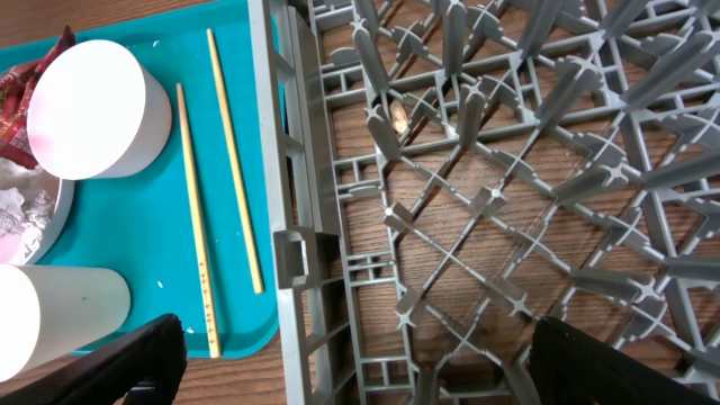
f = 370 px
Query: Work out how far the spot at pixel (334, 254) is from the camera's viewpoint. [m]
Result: about 0.278 m
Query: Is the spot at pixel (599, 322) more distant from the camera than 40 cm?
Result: no
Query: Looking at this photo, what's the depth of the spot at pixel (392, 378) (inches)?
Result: about 10.3 in
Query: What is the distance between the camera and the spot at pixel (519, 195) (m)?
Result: about 0.258 m
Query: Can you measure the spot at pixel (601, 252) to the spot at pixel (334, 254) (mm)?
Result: about 181 mm
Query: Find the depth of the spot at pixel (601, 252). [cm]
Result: about 23.6 cm
